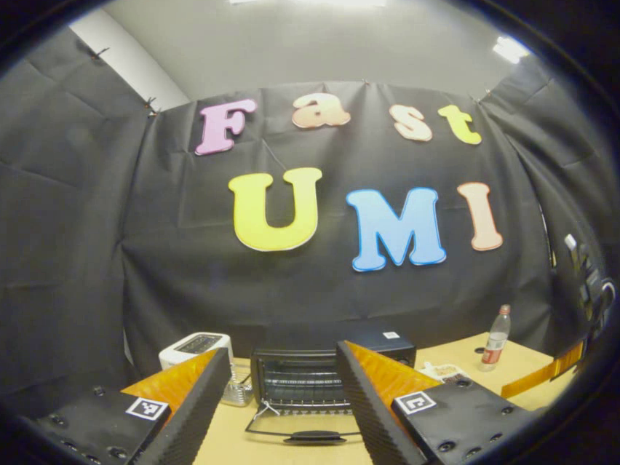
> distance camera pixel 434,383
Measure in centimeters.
7.6 centimeters
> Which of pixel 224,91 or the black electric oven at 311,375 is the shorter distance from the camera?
The black electric oven at 311,375
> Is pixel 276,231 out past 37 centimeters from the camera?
Yes
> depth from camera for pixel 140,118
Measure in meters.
0.958 meters
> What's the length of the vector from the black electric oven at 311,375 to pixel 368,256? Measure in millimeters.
469 millimeters
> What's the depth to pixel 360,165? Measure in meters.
0.886 meters
